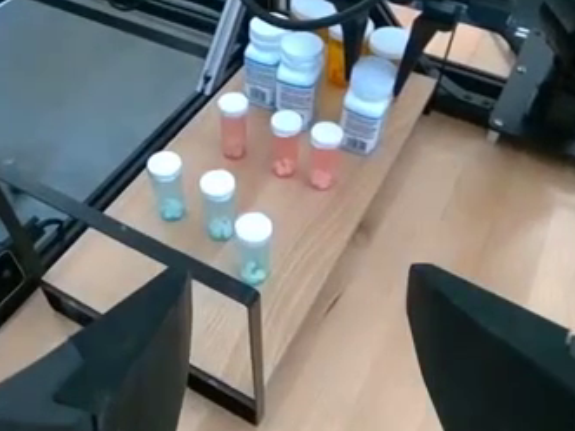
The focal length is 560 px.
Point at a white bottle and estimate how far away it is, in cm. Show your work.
Location: (303, 46)
Opposite edges: (277, 73), (318, 80)
Span in pixels = sqrt((318 - 277)^2 + (80 - 73)^2) = 42 px
Real span: about 3.8 cm
Depth = focal length * real span / span in pixels = 560 * 3.8 / 42 = 50.7 cm
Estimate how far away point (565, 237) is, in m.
0.524
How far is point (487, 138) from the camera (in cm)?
61.3
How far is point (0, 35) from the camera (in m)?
2.235
